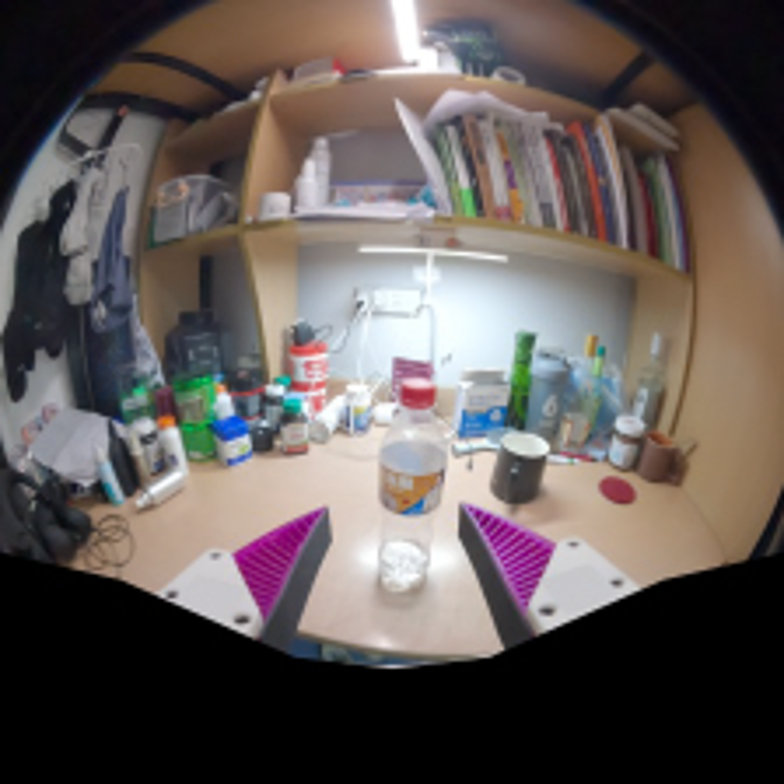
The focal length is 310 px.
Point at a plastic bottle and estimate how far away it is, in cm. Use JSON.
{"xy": [414, 449], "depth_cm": 25.6}
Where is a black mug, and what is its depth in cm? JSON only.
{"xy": [519, 460], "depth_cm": 46.5}
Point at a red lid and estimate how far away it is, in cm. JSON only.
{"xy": [414, 393], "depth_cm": 26.0}
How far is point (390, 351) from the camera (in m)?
0.94
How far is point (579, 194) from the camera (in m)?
0.43
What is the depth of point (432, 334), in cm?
90.4
